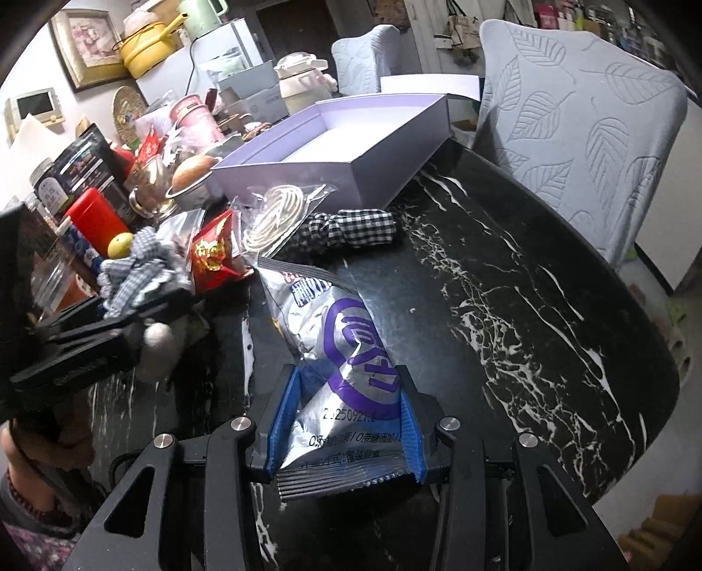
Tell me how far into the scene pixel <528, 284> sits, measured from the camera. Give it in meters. Roughly 0.143 m from the viewpoint.
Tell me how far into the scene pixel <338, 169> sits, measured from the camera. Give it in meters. Roughly 0.180 m from the viewpoint.
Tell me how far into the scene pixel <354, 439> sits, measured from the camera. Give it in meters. Roughly 0.083 m from the viewpoint.
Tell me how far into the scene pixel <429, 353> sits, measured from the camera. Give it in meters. Roughly 0.138 m from the viewpoint.
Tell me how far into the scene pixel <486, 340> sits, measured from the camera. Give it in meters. Roughly 0.132 m from the viewpoint.
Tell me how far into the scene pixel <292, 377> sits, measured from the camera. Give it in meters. Roughly 0.100 m from the viewpoint.
